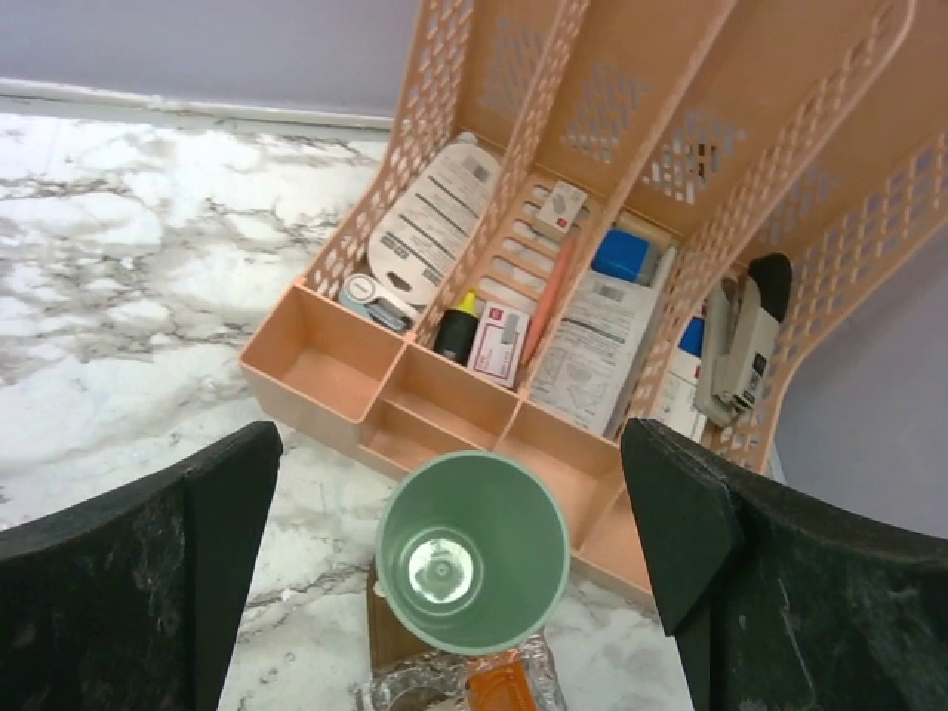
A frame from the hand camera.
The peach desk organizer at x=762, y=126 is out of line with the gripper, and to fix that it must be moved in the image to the left.
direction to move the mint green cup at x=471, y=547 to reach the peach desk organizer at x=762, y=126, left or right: right
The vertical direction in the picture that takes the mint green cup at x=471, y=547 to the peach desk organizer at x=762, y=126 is up.
